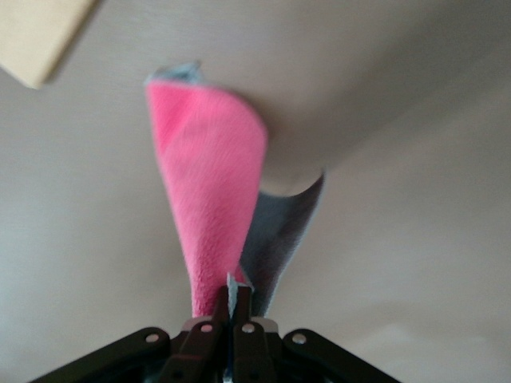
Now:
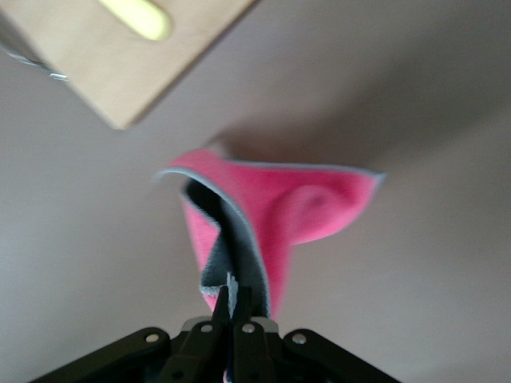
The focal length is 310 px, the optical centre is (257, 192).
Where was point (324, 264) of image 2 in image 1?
hidden
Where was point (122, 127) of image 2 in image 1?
[34, 85]
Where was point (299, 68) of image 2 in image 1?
[188, 13]
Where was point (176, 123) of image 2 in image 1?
[86, 78]
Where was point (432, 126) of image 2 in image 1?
[331, 66]
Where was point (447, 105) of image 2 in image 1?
[343, 43]
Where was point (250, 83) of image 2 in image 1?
[145, 33]
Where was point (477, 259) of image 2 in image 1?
[398, 200]
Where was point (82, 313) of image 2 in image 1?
[46, 264]
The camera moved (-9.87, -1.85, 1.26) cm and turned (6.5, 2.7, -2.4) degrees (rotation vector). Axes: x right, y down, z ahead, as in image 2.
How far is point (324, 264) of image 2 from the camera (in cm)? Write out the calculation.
In image 1: hidden, so can't triangulate
Estimated depth ≈ 34.1 cm
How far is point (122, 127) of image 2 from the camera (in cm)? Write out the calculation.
In image 1: (34, 85)
Lens distortion: small
With the camera's turn undone = (34, 85) rotated by (-6.5, -2.7, 2.4) degrees = (23, 111)
Shift in x = 23 − 122 = -99 px
Pixels from centre = 23 − 257 = -234 px
Depth = (focal length × move right − pixels from centre × move ahead) / shift = (310 × (-9.87) − (-234) × 1.26) / (-99) = (-3059.7 − (-294.84)) / (-99) = -2764.86 / (-99) = 27.9 cm
